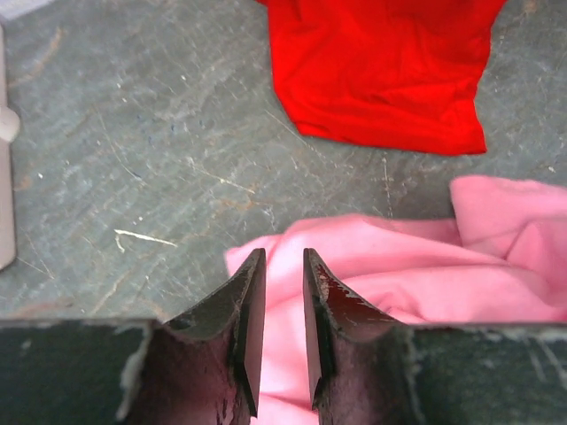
Depth reading at the spot at x=190, y=225? Round it. Don't use digits.
thirty-three centimetres
Depth reading at the spot at x=346, y=242? Round it. Don't use digits.
twenty-four centimetres
Depth reading at the spot at x=324, y=274? Round it. Don't use digits.
eleven centimetres
Depth reading at the spot at x=466, y=81? Round it. Don't use digits.
thirty-two centimetres
Depth reading at the spot at x=407, y=251? Round it. Don't use digits.
twenty-three centimetres
Depth reading at the spot at x=469, y=228? Round it. Don't use digits.
twenty-six centimetres
Tell me the distance from the viewpoint to the spot at x=162, y=265. Round it. Don't use digits.
thirty-two centimetres
